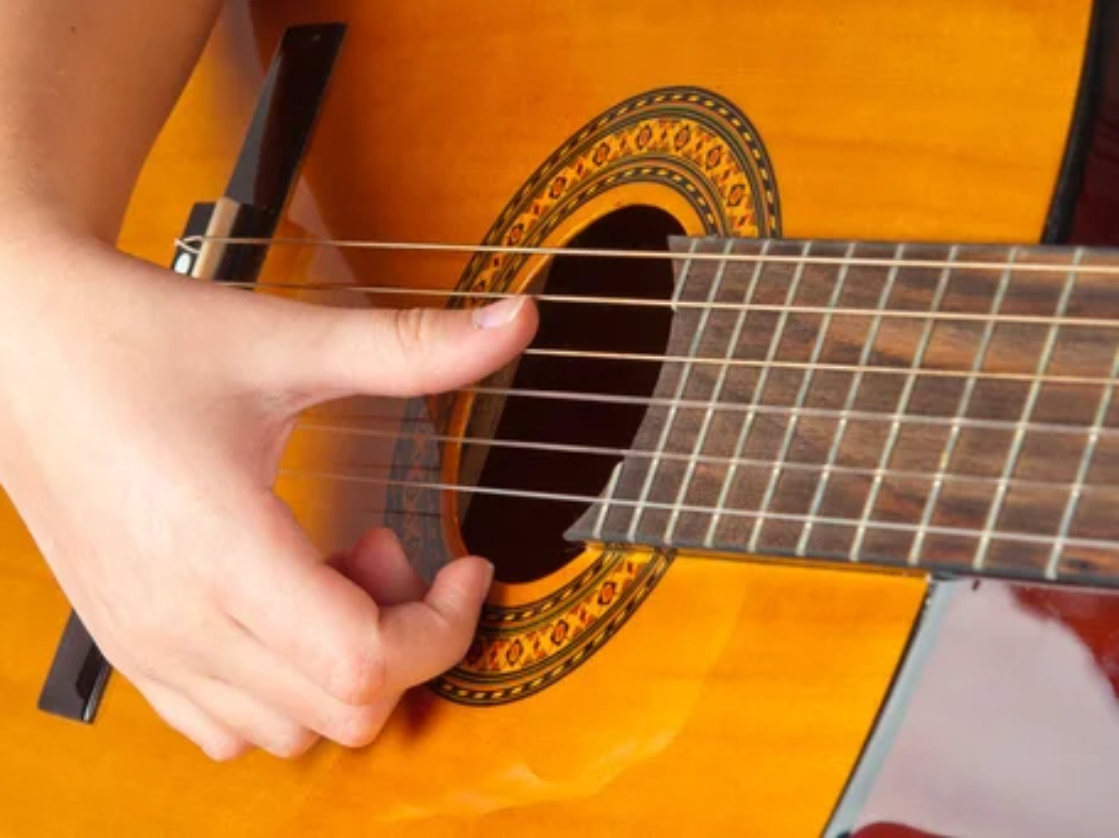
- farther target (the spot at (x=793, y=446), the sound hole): the sound hole
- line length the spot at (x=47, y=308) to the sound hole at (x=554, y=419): 4.2 inches
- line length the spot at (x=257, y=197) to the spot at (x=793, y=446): 6.6 inches
